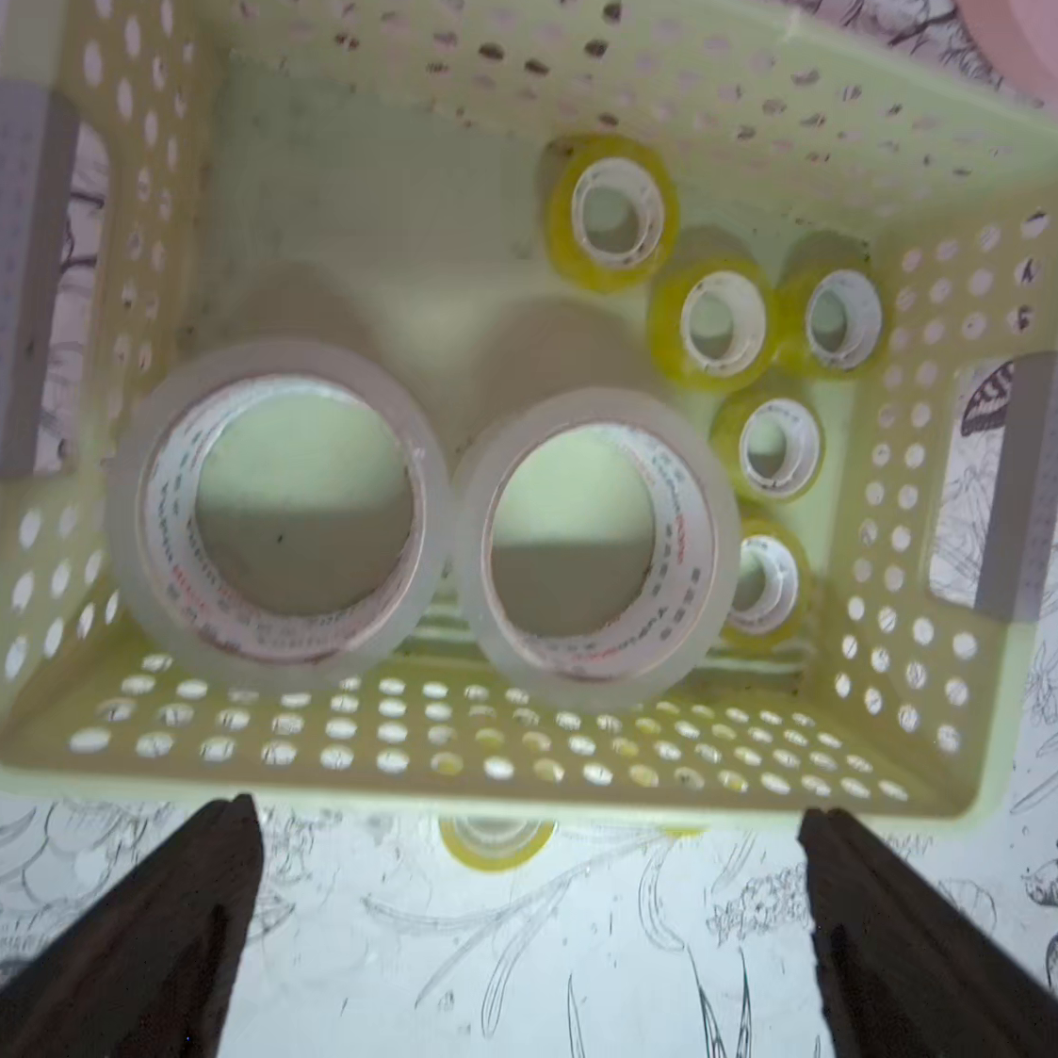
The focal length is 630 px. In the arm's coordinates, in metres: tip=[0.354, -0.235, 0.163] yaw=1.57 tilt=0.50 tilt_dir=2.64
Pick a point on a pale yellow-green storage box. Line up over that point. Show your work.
Pale yellow-green storage box: at (312, 82)
Going straight down, the gripper lands at: (434, 612)
Gap right in the picture ≈ -0.039 m
Gap up in the picture ≈ 0.177 m
Picture right, in the arm's axes = (cos(yaw), sin(yaw)) = (cos(1.57), sin(1.57)) = (0.001, 1.000)
Picture up, in the arm's axes = (-sin(yaw), cos(yaw)) = (-1.000, 0.001)
Move = gap right × picture right + gap up × picture up = -0.039 × (0.001, 1.000) + 0.177 × (-1.000, 0.001) = (-0.177, -0.039) m
New position = tip + move = (0.354, -0.235) + (-0.177, -0.039) = (0.177, -0.274) m
Distance to move = √((-0.177)² + (-0.039)²) = 0.181 m
Lined up already (within 0.02 m)? 0.181 ≥ 0.02, so no
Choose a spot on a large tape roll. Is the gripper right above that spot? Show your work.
Large tape roll: at (231, 640)
Going straight down, the gripper lands at: (434, 612)
Gap right in the picture ≈ -0.063 m
Gap up in the picture ≈ 0.003 m
Picture right, in the arm's axes = (cos(yaw), sin(yaw)) = (cos(1.57), sin(1.57)) = (0.001, 1.000)
Picture up, in the arm's axes = (-sin(yaw), cos(yaw)) = (-1.000, 0.001)
Move = gap right × picture right + gap up × picture up = -0.063 × (0.001, 1.000) + 0.003 × (-1.000, 0.001) = (-0.003, -0.063) m
New position = tip + move = (0.354, -0.235) + (-0.003, -0.063) = (0.351, -0.298) m
Distance to move = √((-0.003)² + (-0.063)²) = 0.063 m
Lined up (within 0.02 m)? 0.063 ≥ 0.02, so no
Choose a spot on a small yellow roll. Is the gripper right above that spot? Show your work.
Small yellow roll: at (607, 259)
Going straight down, the gripper lands at: (434, 612)
Gap right in the picture ≈ 0.064 m
Gap up in the picture ≈ 0.122 m
Picture right, in the arm's axes = (cos(yaw), sin(yaw)) = (cos(1.57), sin(1.57)) = (0.001, 1.000)
Picture up, in the arm's axes = (-sin(yaw), cos(yaw)) = (-1.000, 0.001)
Move = gap right × picture right + gap up × picture up = 0.064 × (0.001, 1.000) + 0.122 × (-1.000, 0.001) = (-0.122, 0.064) m
New position = tip + move = (0.354, -0.235) + (-0.122, 0.064) = (0.232, -0.171) m
Distance to move = √((-0.122)² + 0.064²) = 0.138 m
Lined up (within 0.02 m)? 0.138 ≥ 0.02, so no
